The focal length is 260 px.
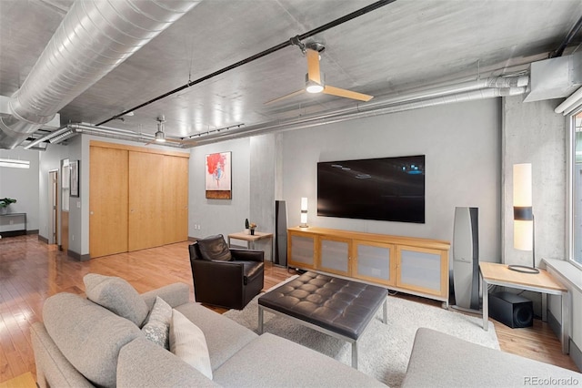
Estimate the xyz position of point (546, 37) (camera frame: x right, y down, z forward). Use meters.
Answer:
(2.29, -1.39, 2.30)

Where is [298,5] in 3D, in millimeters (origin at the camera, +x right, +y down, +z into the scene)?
(58, -1409, 1931)

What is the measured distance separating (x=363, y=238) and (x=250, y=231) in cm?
227

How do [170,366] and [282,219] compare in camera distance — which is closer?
[170,366]

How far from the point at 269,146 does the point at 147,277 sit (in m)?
3.26

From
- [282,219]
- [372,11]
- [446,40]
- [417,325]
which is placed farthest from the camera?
[282,219]

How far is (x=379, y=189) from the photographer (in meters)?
4.14

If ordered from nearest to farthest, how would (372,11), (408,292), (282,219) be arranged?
(372,11) < (408,292) < (282,219)

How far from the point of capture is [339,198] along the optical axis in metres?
4.58

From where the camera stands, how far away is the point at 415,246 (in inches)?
135

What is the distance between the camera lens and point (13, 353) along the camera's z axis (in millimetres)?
2340

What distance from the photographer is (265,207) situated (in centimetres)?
537

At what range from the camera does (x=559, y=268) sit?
264cm

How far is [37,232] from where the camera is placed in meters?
8.61

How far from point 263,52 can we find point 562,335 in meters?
3.83

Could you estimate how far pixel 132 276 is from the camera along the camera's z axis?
4418 mm

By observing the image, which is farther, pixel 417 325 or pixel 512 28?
pixel 417 325

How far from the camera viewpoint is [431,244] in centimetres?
339

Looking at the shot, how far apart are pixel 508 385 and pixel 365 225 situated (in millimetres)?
3021

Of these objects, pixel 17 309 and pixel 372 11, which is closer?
pixel 372 11

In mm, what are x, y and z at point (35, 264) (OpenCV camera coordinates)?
(-5099, 1409, 5145)

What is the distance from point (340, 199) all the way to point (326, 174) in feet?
1.79

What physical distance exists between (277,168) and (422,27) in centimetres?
347
